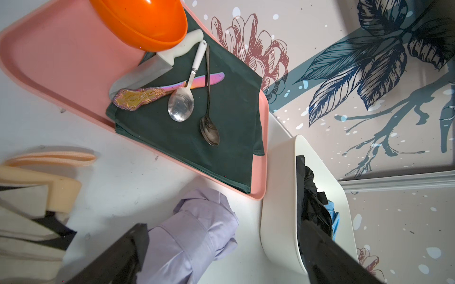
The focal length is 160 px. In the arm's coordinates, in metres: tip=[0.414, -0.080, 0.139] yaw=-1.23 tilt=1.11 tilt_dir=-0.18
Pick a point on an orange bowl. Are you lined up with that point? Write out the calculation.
Orange bowl: pixel (149, 24)
Going straight down, the gripper lands at: (144, 222)
Offset right in the image ~ -0.051 m (measured in the arm's xy plane; from this camera angle, the point appears right of the landing spot)
Offset up in the image ~ 0.227 m
Image right, in the arm's axes = (cos(yaw), sin(yaw)) = (cos(-1.23), sin(-1.23)) = (0.334, -0.942)
Image up, in the arm's axes = (-sin(yaw), cos(yaw)) = (0.942, 0.334)
Move = offset right * image right + offset up * image up = -0.051 * (0.334, -0.942) + 0.227 * (0.942, 0.334) = (0.197, 0.124) m
New position = tip + move = (0.414, -0.080) + (0.197, 0.124) = (0.611, 0.044) m
Length of the move = sqrt(0.197**2 + 0.124**2) = 0.233 m
Lined up (within 0.02 m)? 0.233 >= 0.02, so no
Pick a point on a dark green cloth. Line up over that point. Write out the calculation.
Dark green cloth: pixel (225, 161)
Going straight down, the gripper lands at: (144, 222)
Offset right in the image ~ 0.111 m
Offset up in the image ~ 0.086 m
Image right, in the arm's axes = (cos(yaw), sin(yaw)) = (cos(-1.23), sin(-1.23)) = (0.334, -0.942)
Image up, in the arm's axes = (-sin(yaw), cos(yaw)) = (0.942, 0.334)
Move = offset right * image right + offset up * image up = 0.111 * (0.334, -0.942) + 0.086 * (0.942, 0.334) = (0.118, -0.076) m
New position = tip + move = (0.414, -0.080) + (0.118, -0.076) = (0.532, -0.156) m
Length of the move = sqrt(0.118**2 + (-0.076)**2) = 0.140 m
Lined up to begin with (within 0.02 m)? 0.140 >= 0.02, so no
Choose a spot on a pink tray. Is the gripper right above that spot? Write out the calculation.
Pink tray: pixel (64, 57)
Going straight down, the gripper lands at: (144, 222)
Offset right in the image ~ -0.109 m
Offset up in the image ~ 0.144 m
Image right, in the arm's axes = (cos(yaw), sin(yaw)) = (cos(-1.23), sin(-1.23)) = (0.334, -0.942)
Image up, in the arm's axes = (-sin(yaw), cos(yaw)) = (0.942, 0.334)
Move = offset right * image right + offset up * image up = -0.109 * (0.334, -0.942) + 0.144 * (0.942, 0.334) = (0.099, 0.151) m
New position = tip + move = (0.414, -0.080) + (0.099, 0.151) = (0.513, 0.071) m
Length of the move = sqrt(0.099**2 + 0.151**2) = 0.181 m
Lined up (within 0.02 m)? 0.181 >= 0.02, so no
